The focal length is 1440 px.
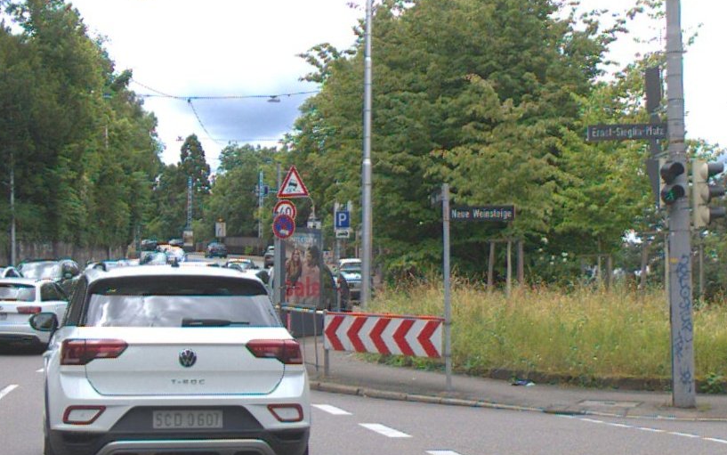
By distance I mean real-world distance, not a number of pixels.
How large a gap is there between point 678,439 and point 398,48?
25630 millimetres

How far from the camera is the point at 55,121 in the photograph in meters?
65.7

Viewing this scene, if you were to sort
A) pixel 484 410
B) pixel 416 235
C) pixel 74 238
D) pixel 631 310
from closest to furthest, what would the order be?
pixel 484 410
pixel 631 310
pixel 416 235
pixel 74 238

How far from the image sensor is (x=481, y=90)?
37.6 m

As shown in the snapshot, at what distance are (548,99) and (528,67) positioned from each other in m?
3.54

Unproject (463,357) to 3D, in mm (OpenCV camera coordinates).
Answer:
(1565, 1937, 22484)

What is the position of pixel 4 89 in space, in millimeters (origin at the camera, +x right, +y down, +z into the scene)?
(-14465, -5297, 57889)

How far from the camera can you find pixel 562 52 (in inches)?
1596

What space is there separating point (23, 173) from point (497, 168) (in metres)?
36.7

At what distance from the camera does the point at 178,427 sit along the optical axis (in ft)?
28.6

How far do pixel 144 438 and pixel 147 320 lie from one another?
2.96 feet

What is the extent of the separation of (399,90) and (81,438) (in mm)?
29433

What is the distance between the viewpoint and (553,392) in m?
20.2

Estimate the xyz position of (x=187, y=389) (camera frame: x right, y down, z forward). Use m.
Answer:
(-1.07, 0.94, 8.70)

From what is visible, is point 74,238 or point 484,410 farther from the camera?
point 74,238

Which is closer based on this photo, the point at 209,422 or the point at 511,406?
the point at 209,422

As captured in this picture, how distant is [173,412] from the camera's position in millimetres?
8595

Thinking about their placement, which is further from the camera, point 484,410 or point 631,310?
point 631,310

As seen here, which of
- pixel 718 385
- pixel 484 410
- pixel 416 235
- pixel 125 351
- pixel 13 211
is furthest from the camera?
pixel 13 211

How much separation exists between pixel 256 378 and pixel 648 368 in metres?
13.2

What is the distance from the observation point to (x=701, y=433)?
1515 cm

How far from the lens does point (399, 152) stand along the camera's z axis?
37009 mm

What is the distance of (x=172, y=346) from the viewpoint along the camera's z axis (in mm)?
8705
